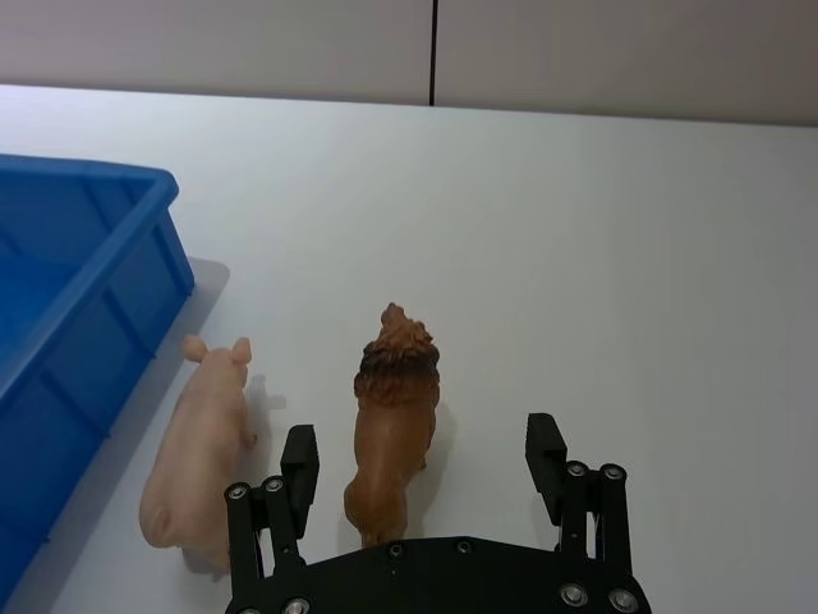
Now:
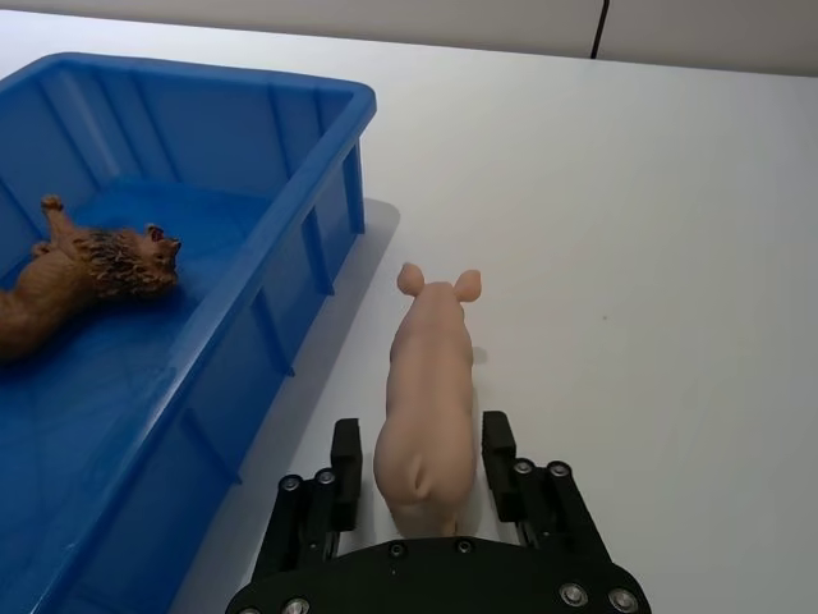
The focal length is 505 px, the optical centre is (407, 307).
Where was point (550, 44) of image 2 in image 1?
[390, 92]
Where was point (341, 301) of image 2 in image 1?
[165, 362]
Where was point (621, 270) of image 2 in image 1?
[418, 309]
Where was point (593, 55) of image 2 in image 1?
[431, 102]
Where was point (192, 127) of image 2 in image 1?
[18, 209]
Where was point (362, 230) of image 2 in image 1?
[189, 293]
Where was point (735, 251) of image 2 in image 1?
[517, 283]
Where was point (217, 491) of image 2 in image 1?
[22, 554]
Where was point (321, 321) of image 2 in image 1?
[143, 382]
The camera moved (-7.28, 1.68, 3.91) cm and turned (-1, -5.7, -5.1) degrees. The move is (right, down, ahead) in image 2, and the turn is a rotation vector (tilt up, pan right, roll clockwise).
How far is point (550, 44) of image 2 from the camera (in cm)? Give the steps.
Same point in image 1: (390, 92)
Lens distortion: small
With the camera's turn undone = (390, 92) rotated by (1, 5.7, 5.1) degrees = (460, 82)
Shift in x = 460 - 550 = -90 px
Pixels from centre = 460 - 407 = 53 px
Depth = (focal length × move right - pixels from centre × move ahead) / shift = (505 × (-7.28) - 53 × 3.91) / (-90) = (-3676.4 - 207.23) / (-90) = -3883.63 / (-90) = 43.2 cm
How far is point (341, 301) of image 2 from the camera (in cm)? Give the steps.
Same point in image 1: (165, 362)
Lens distortion: small
With the camera's turn undone = (165, 362) rotated by (1, 5.7, 5.1) degrees = (221, 332)
Shift in x = 221 - 341 = -120 px
Pixels from centre = 221 - 407 = -186 px
Depth = (focal length × move right - pixels from centre × move ahead) / shift = (505 × (-7.28) - (-186) × 3.91) / (-120) = (-3676.4 - (-727.26)) / (-120) = -2949.14 / (-120) = 24.6 cm
